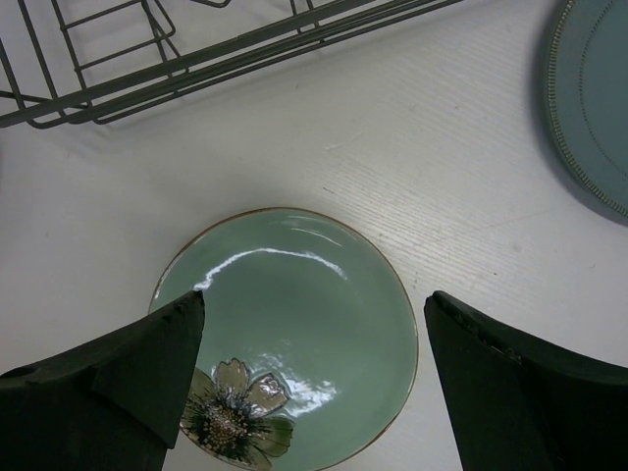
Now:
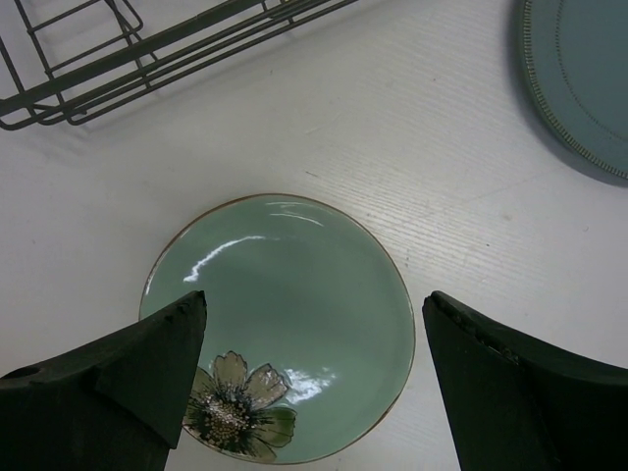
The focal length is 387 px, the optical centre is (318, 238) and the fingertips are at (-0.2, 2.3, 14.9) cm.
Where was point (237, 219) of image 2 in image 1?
[253, 230]
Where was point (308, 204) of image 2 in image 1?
[323, 220]
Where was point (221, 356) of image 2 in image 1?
[224, 362]
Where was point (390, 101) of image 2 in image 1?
[411, 125]
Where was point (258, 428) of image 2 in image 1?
[255, 436]
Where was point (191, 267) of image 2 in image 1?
[204, 274]
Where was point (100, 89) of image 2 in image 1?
[128, 96]
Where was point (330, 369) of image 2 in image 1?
[331, 383]
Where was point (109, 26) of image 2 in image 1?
[141, 29]
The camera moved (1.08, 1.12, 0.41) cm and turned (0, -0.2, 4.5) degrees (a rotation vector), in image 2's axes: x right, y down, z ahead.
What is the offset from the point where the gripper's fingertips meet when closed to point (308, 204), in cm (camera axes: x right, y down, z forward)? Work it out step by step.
Match in image 1: (323, 220)
Lens distortion: small
With the camera's turn undone = (323, 220) rotated by (0, 0.2, -4.5) degrees = (323, 220)
Parallax in y = 220 - 204 = 16 px
Pixels from centre = 220 - 238 = -18 px
Depth = (focal length * move down - pixels from centre * move ahead) / parallax = (387 * 1.12 - (-18) * 0.41) / 16 = (433.44 - (-7.38)) / 16 = 440.82 / 16 = 27.6 cm
Right of the camera = (x - centre x) * depth / focal length = (308 - 318) * 27.6 / 387 = -0.7 cm
Down from the camera = (y - centre y) * depth / focal length = (204 - 238) * 27.6 / 387 = -2.4 cm
Offset = (right, down, depth) - fingertips = (-0.7, -2.4, 27.6) - (-0.2, 2.3, 14.9) = (-0.5, -4.7, 12.7) cm
If I closed now, would that point be between the fingertips? no
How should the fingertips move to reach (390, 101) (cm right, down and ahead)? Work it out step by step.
Match in image 1: (411, 125)
Lens distortion: small
With the camera's turn undone = (411, 125) rotated by (0, 0.2, -4.5) degrees = (403, 118)
Parallax in y = 118 - 101 = 17 px
Pixels from centre = 118 - 238 = -120 px
Depth = (focal length * move down - pixels from centre * move ahead) / parallax = (387 * 1.12 - (-120) * 0.41) / 17 = (433.44 - (-49.2)) / 17 = 482.64 / 17 = 28.4 cm
Right of the camera = (x - centre x) * depth / focal length = (390 - 318) * 28.4 / 387 = 5.3 cm
Down from the camera = (y - centre y) * depth / focal length = (101 - 238) * 28.4 / 387 = -10.1 cm
Offset = (right, down, depth) - fingertips = (5.3, -10.1, 28.4) - (-0.2, 2.3, 14.9) = (5.5, -12.4, 13.5) cm
If I closed now, would that point be between the fingertips? no
